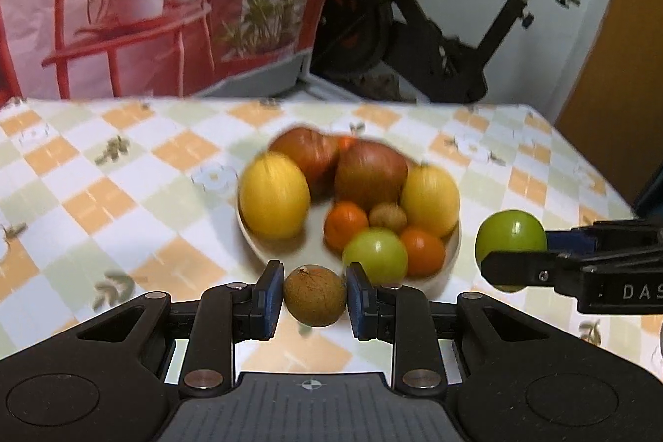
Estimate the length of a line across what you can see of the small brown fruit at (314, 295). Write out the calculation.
Actual size ≈ 2.6 cm
Edges: (312, 264), (317, 327)
Apparent size = sqrt((317 - 312)^2 + (327 - 264)^2) = 63 px
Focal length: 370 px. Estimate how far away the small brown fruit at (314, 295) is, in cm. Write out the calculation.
Distance = focal length * actual size / apparent size = 370 * 2.6 / 63 = 15.3 cm
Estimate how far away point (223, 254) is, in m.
0.289
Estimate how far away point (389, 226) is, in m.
0.283
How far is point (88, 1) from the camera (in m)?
0.587
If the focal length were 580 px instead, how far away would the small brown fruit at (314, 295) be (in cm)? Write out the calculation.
Distance = focal length * actual size / apparent size = 580 * 2.6 / 63 = 23.9 cm
